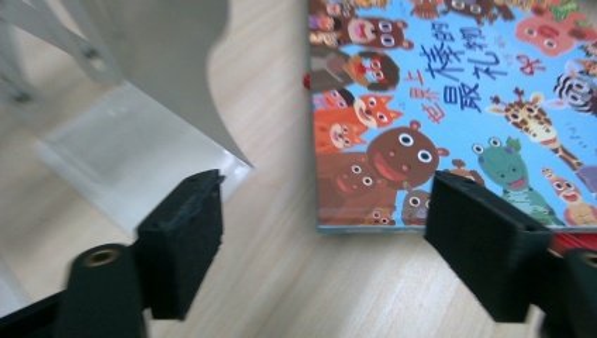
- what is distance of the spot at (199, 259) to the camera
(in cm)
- 8.0 cm
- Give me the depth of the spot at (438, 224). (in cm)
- 9.4 cm
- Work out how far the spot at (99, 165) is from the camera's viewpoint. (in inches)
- 8.5 in
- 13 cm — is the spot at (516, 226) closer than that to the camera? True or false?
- true
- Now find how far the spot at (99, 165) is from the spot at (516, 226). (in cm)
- 24.1 cm
